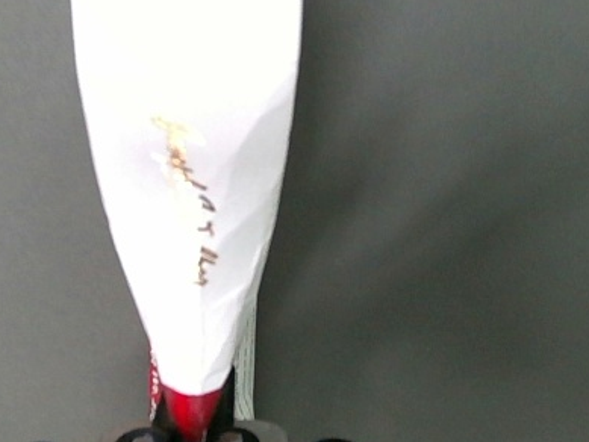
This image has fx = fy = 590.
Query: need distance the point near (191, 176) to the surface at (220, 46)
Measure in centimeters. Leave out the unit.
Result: 2.4
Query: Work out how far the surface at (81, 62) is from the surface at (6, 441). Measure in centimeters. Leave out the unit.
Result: 18.8
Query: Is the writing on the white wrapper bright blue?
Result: No, it's gold and brown.
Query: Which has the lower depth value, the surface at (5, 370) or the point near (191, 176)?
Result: point near (191, 176)
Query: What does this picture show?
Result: A white wrapper or packet with shiny gold-brown lettering and a red end is at the gripper, in front of a plain dark grey surface.
